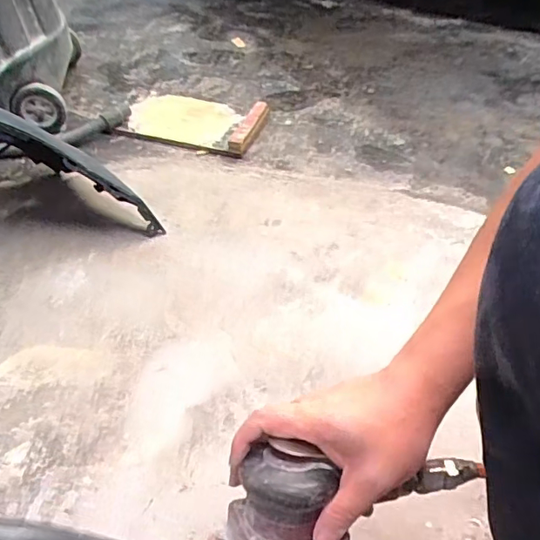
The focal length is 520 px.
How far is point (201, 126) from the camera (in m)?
1.373
